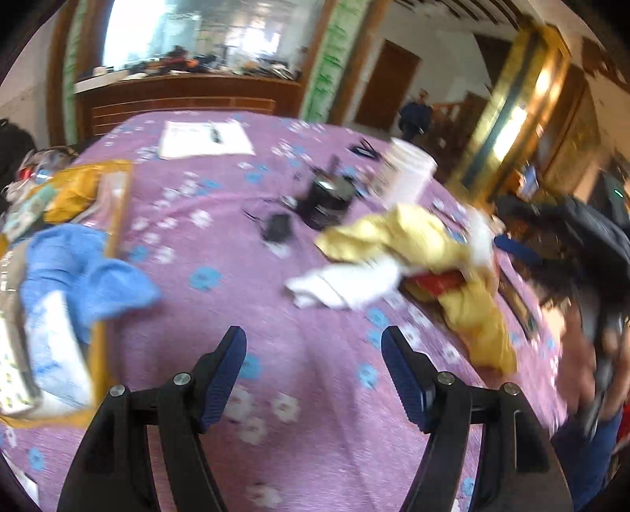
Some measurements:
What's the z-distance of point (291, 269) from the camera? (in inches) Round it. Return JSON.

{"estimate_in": 9}

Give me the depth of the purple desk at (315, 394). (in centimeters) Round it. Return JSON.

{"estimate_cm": 16}

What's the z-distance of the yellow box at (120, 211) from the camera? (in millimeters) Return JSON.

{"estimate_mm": 166}

